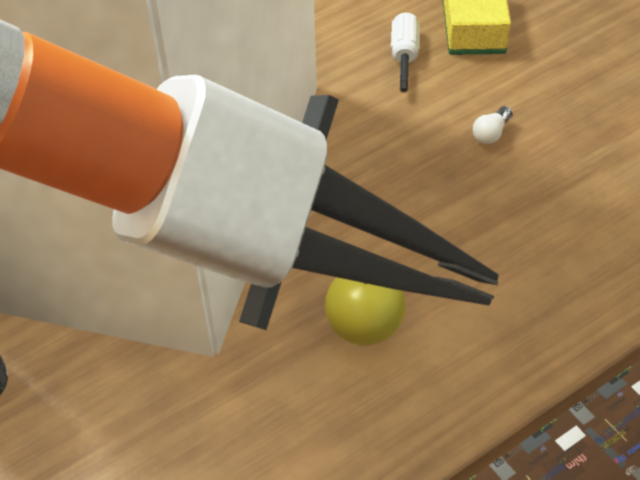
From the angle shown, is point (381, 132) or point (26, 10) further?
point (381, 132)

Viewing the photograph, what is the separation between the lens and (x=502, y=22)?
100.5cm

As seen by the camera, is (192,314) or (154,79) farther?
(192,314)

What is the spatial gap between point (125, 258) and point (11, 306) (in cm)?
14.8

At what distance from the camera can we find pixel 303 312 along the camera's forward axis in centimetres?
84.6

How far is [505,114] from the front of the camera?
3.142 feet

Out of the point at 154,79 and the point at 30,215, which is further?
the point at 30,215

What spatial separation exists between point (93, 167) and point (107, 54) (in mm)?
251

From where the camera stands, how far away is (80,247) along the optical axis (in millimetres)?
750

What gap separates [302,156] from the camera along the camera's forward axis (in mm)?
403

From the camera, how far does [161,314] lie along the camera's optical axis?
0.792m

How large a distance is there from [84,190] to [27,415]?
0.470m

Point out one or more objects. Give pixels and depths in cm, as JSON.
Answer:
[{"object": "bulb", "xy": [491, 125], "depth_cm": 93.9}]

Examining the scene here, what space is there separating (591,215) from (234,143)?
1.905ft

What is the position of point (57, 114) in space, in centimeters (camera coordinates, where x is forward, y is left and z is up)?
(34.6, 8.6, 4.1)

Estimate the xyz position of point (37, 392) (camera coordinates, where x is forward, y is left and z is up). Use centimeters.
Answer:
(80.5, 21.5, -11.6)

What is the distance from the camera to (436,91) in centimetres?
100.4

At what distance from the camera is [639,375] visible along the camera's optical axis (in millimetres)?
1740
